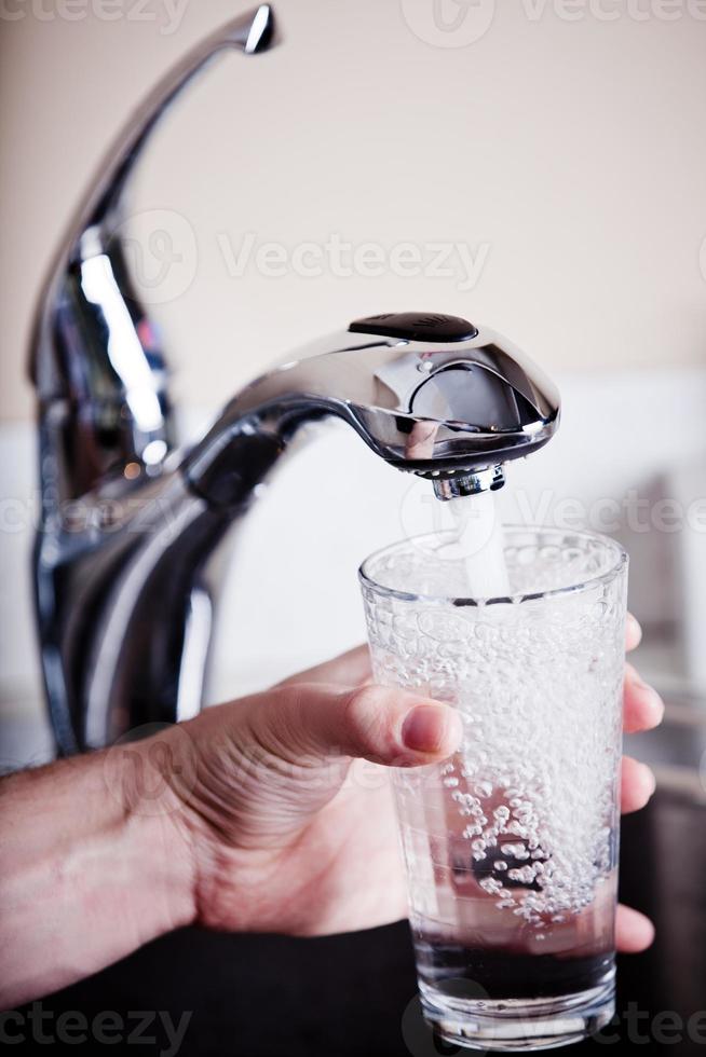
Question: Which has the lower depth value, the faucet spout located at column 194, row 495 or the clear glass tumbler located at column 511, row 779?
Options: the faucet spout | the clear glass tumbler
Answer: the clear glass tumbler

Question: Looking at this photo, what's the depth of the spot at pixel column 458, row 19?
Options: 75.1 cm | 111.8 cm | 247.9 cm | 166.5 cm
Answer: 75.1 cm

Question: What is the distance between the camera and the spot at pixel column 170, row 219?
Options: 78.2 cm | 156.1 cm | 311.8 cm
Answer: 78.2 cm

